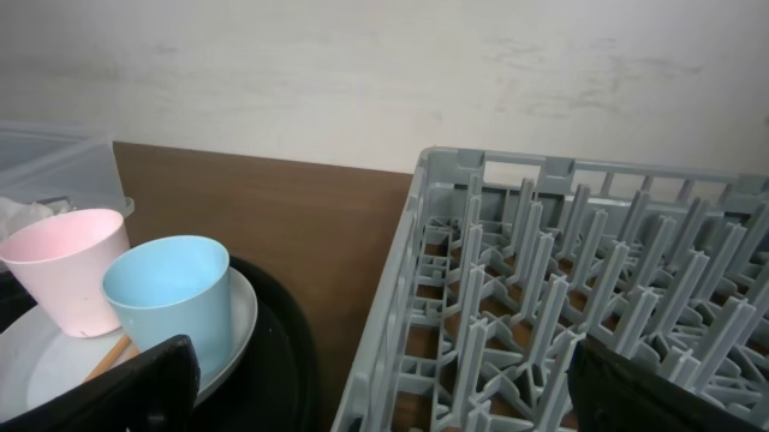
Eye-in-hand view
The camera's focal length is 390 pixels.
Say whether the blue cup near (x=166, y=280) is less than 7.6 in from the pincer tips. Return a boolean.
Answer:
False
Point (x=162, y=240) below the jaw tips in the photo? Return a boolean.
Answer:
False.
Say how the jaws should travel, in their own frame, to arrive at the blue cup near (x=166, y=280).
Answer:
Left 6.3 in / down 3.7 in / forward 6.7 in.
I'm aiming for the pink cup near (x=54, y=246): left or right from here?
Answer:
Left.
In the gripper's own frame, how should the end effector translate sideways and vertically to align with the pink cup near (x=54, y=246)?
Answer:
Left 10.3 in / down 3.1 in.
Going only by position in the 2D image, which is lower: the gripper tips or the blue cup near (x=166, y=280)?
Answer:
The gripper tips.
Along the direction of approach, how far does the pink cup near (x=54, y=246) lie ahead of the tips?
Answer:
7.7 in.
